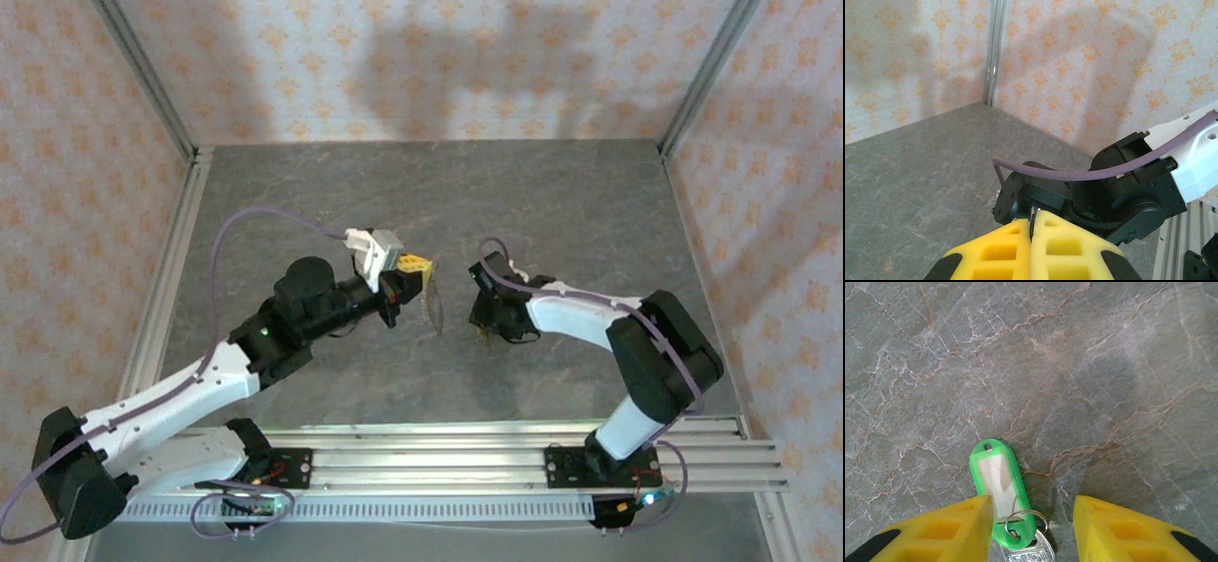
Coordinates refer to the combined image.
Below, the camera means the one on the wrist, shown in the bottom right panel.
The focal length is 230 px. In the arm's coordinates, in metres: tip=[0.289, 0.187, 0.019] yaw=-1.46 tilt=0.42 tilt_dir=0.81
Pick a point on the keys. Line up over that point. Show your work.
Keys: at (998, 486)
Spot straight below the gripper: (1036, 503)
Error right in the image ≈ -0.016 m
Error up in the image ≈ 0.007 m
Image right, in the arm's axes = (cos(yaw), sin(yaw)) = (cos(-1.46), sin(-1.46)) = (0.111, -0.994)
Image up, in the arm's axes = (-sin(yaw), cos(yaw)) = (0.994, 0.111)
Move = error right × image right + error up × image up = -0.016 × (0.111, -0.994) + 0.007 × (0.994, 0.111) = (0.005, 0.017) m
New position = tip + move = (0.289, 0.187) + (0.005, 0.017) = (0.294, 0.204) m
Distance to move = √(0.005² + 0.017²) = 0.018 m
Already lined up (within 0.02 m)? 0.018 < 0.02, so yes
